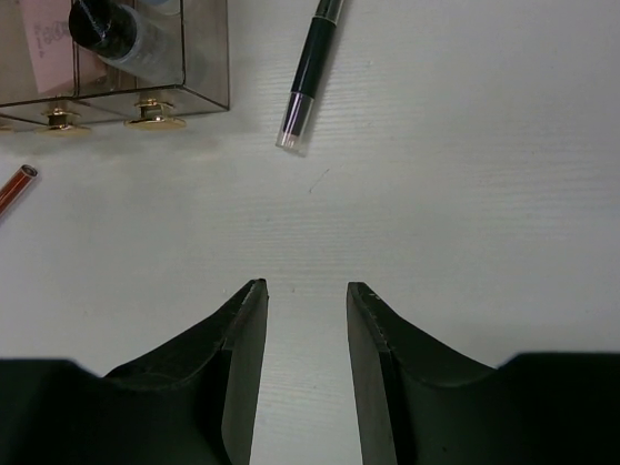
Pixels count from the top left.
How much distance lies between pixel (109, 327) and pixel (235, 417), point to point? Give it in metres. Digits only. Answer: 0.293
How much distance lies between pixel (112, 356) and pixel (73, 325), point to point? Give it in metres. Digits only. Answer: 0.045
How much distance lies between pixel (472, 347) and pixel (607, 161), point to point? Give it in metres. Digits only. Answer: 0.131
